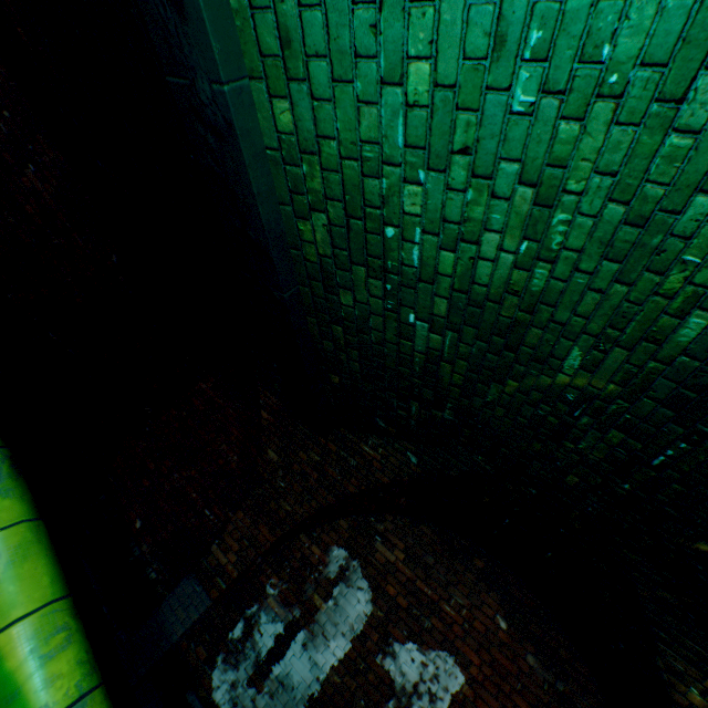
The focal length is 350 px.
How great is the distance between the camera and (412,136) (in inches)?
60.9

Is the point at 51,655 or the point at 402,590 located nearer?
the point at 51,655

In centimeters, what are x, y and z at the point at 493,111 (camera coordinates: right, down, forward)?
(53, -92, 134)

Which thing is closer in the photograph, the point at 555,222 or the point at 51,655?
the point at 555,222

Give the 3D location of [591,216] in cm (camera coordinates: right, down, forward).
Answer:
(93, -54, 139)

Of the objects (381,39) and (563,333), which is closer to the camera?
(381,39)

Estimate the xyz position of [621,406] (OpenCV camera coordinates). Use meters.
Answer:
(1.40, 0.27, 1.85)

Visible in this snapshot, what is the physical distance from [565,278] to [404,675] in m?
4.27

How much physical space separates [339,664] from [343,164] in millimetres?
4733

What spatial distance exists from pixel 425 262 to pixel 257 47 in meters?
1.27

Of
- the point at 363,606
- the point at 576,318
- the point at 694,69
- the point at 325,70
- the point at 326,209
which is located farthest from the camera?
the point at 363,606

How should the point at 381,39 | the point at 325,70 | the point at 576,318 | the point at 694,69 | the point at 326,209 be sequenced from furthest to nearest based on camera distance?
the point at 326,209
the point at 576,318
the point at 325,70
the point at 381,39
the point at 694,69

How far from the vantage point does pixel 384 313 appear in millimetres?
2432

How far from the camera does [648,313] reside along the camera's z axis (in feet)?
4.87

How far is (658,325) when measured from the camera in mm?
1489

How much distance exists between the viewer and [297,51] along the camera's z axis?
153 centimetres

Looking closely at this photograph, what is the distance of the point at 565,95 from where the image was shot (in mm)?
1199

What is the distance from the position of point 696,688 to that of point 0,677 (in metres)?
4.27

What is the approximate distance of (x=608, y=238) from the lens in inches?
55.2

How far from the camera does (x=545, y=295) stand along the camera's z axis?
1.72 m

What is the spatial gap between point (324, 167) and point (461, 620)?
4.68m

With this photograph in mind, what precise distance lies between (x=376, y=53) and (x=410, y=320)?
1.38 meters

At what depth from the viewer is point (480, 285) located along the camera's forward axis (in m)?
1.89
